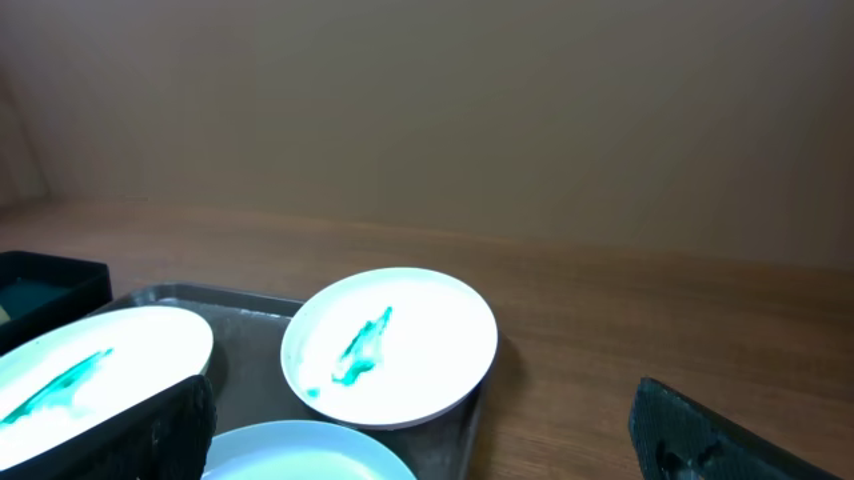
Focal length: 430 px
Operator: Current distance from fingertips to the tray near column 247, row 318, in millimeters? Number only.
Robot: 400
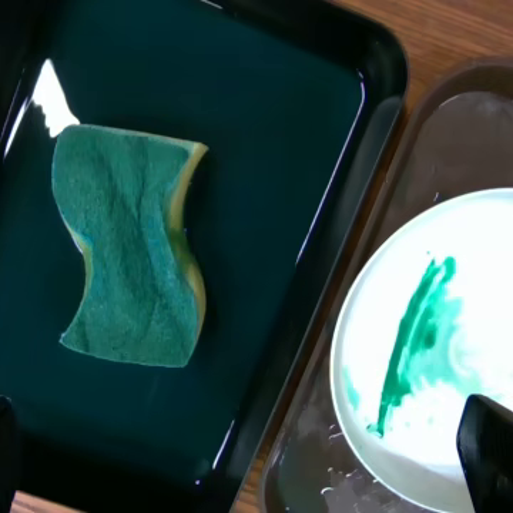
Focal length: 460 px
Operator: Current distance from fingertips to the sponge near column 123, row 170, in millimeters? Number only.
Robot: 152
